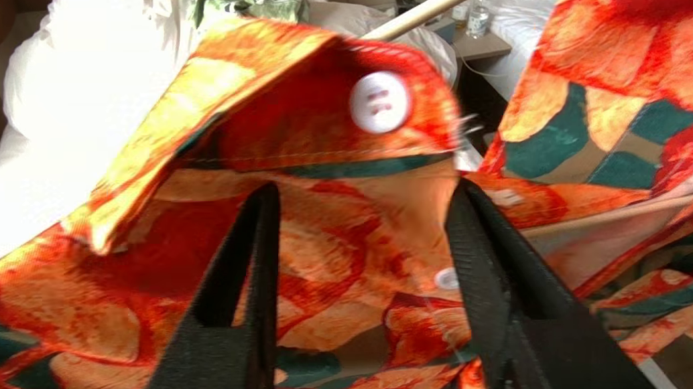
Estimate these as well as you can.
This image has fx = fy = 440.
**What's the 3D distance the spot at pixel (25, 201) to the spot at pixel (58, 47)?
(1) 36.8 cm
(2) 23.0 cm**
1

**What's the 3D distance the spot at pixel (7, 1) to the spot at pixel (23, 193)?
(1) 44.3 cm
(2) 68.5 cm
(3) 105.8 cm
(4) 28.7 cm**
2

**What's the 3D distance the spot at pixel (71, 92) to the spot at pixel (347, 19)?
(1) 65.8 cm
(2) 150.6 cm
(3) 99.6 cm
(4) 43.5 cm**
1

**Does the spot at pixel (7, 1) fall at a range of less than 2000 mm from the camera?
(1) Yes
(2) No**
1

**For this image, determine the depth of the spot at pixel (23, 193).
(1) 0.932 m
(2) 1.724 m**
1

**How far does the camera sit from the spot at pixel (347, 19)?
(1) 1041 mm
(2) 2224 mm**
1

